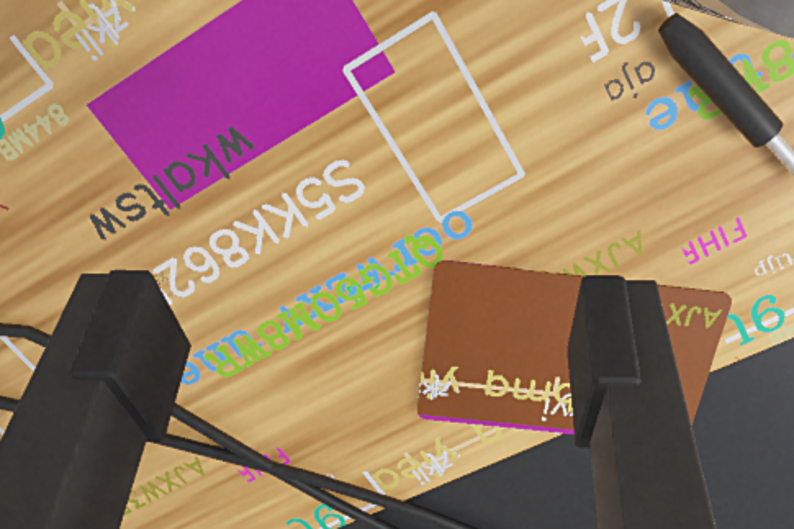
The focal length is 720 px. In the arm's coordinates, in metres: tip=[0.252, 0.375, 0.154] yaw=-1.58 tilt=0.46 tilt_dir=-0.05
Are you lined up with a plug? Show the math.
Plug: at (729, 90)
Going straight down, the gripper lands at: (404, 174)
Offset right in the image: about 0.079 m
Offset up in the image: about 0.024 m
Image right, in the arm's axes = (cos(yaw), sin(yaw)) = (cos(-1.58), sin(-1.58)) = (-0.009, -1.000)
Image up, in the arm's axes = (-sin(yaw), cos(yaw)) = (1.000, -0.009)
Move = offset right * image right + offset up * image up = 0.079 * (-0.009, -1.000) + 0.024 * (1.000, -0.009) = (0.023, -0.079) m
New position = tip + move = (0.252, 0.375) + (0.023, -0.079) = (0.275, 0.296) m
Distance to move = sqrt(0.023^2 + (-0.079)^2) = 0.082 m
Lined up (within 0.02 m)? 0.082 >= 0.02, so no
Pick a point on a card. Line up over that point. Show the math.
Card: at (523, 344)
Going straight down, the gripper lands at: (404, 174)
Offset right in the image: about 0.033 m
Offset up in the image: about -0.052 m
Image right, in the arm's axes = (cos(yaw), sin(yaw)) = (cos(-1.58), sin(-1.58)) = (-0.009, -1.000)
Image up, in the arm's axes = (-sin(yaw), cos(yaw)) = (1.000, -0.009)
Move = offset right * image right + offset up * image up = 0.033 * (-0.009, -1.000) + (-0.052) * (1.000, -0.009) = (-0.052, -0.033) m
New position = tip + move = (0.252, 0.375) + (-0.052, -0.033) = (0.200, 0.342) m
Distance to move = sqrt((-0.052)^2 + (-0.033)^2) = 0.062 m
Lined up before the move (within 0.02 m)? 0.062 >= 0.02, so no
